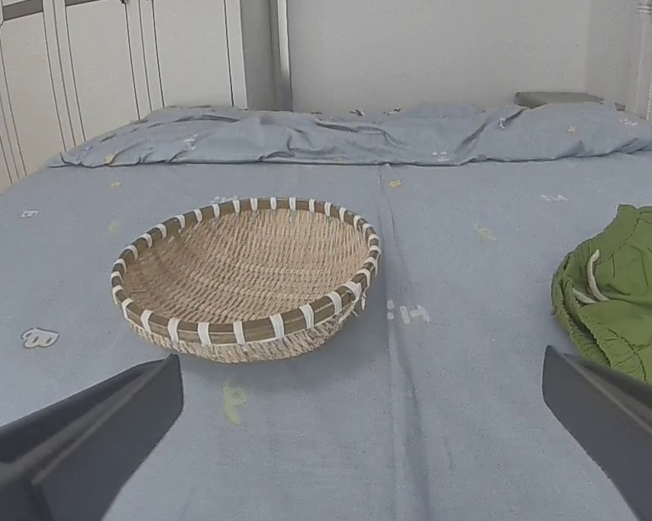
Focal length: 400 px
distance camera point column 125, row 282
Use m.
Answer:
roughly 0.389 meters
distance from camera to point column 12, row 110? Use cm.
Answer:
roughly 142.5 centimeters
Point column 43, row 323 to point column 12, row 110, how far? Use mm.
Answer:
roughly 1607 millimeters
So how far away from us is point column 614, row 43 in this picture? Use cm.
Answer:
roughly 131.6 centimeters
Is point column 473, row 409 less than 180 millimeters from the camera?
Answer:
no
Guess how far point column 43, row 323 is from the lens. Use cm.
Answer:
roughly 43.3 centimeters
